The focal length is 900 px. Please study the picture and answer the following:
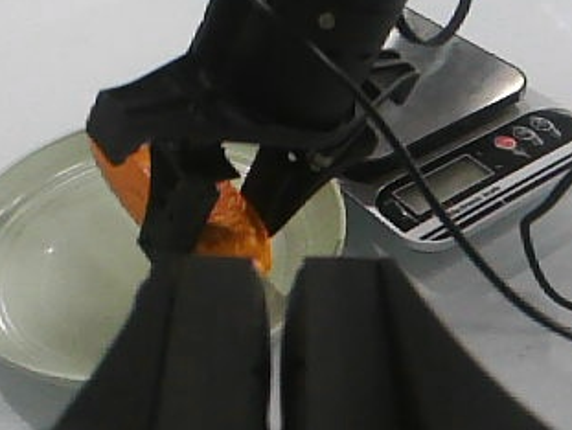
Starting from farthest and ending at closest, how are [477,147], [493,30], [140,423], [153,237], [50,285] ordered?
[493,30]
[477,147]
[50,285]
[153,237]
[140,423]

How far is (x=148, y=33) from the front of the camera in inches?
26.03

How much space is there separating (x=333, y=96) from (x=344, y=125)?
25mm

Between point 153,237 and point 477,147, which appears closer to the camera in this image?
point 153,237

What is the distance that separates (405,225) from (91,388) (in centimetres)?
37.2

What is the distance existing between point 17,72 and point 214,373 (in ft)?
1.901

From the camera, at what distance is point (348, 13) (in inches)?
12.36

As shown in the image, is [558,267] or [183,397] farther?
[558,267]

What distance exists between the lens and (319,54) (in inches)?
12.48

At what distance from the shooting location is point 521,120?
51.4cm

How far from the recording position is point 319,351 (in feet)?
0.312

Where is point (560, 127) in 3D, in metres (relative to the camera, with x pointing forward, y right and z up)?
(0.507, 0.154, 0.049)

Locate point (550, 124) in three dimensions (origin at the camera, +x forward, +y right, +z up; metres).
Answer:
(0.511, 0.150, 0.052)

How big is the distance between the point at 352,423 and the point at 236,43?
0.252 metres

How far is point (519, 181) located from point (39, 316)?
25.0 cm

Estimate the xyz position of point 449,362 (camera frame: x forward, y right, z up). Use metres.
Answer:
(0.089, 0.016, -0.014)

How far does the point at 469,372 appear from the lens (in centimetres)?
8.7

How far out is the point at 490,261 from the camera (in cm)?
46.5

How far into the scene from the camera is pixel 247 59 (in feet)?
1.066

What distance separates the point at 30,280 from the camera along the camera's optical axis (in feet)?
1.482

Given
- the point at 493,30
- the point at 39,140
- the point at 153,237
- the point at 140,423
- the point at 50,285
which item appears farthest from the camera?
the point at 493,30

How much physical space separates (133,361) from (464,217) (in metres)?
0.379

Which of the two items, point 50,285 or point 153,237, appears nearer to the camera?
point 153,237
